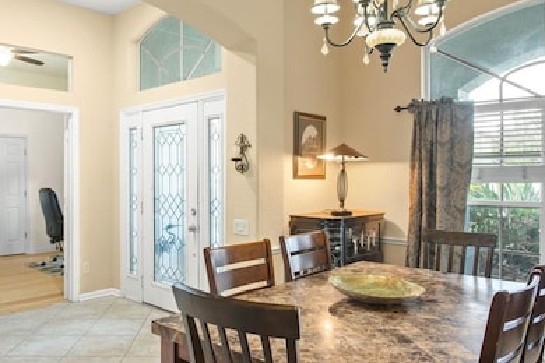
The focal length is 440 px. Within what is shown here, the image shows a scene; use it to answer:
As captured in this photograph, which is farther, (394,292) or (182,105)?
(182,105)

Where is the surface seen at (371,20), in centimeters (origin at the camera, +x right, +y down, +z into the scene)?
(49, -82, 228)

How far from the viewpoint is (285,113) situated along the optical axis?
12.3ft

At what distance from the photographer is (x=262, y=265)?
2.30m

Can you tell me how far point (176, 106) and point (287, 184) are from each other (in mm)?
1379

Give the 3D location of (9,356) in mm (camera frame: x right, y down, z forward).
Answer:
(-1969, 1309, 3103)

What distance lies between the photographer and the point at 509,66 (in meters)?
3.59

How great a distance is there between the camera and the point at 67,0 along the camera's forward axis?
4406 mm

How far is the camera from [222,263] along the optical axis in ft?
6.77

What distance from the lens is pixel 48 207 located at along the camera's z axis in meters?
6.42

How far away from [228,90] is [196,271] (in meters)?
1.69

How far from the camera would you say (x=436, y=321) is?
1711 mm

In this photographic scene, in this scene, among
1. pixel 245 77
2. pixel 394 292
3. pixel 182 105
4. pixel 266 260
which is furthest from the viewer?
pixel 182 105

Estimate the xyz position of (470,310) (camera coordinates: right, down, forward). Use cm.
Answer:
(79, 53, 185)

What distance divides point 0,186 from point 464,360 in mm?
7900

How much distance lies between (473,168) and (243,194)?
6.15ft

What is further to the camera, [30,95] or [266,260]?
[30,95]

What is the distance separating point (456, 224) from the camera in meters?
3.55

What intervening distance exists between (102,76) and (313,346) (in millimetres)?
4299

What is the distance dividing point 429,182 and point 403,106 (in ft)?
2.35

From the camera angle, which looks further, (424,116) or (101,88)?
(101,88)

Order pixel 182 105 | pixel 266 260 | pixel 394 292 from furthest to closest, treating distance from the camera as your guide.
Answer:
1. pixel 182 105
2. pixel 266 260
3. pixel 394 292

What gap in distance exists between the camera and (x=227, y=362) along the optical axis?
124cm
